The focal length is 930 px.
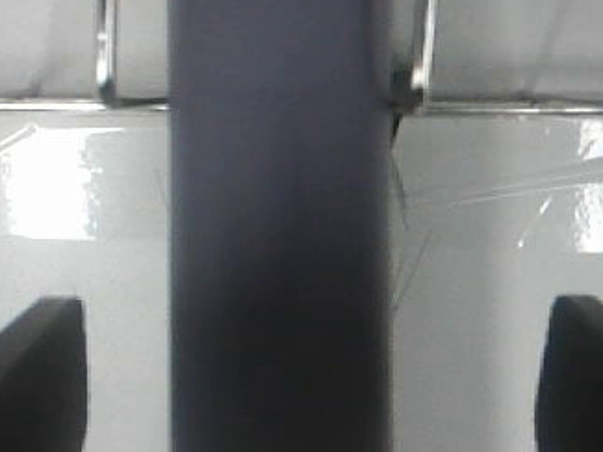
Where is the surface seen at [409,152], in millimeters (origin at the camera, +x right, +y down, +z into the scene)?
(26, -17, 221)

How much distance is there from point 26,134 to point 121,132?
0.022 m

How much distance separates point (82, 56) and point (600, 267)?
133 mm

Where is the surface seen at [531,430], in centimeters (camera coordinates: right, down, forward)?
(5.6, 4.9, 23.4)

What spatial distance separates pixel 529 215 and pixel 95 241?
0.342 feet

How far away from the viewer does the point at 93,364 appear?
23.2 centimetres

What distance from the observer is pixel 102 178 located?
22.3 cm

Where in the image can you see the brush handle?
[275,176]

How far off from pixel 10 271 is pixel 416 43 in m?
0.112

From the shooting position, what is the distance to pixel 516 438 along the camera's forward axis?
0.767ft

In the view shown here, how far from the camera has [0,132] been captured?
0.221 m

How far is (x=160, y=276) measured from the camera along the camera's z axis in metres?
0.228

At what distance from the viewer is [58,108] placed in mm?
218

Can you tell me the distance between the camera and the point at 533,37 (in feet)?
0.702

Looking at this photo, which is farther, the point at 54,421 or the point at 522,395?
the point at 522,395

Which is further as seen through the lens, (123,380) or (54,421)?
(123,380)

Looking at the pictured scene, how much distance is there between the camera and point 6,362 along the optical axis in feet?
0.324
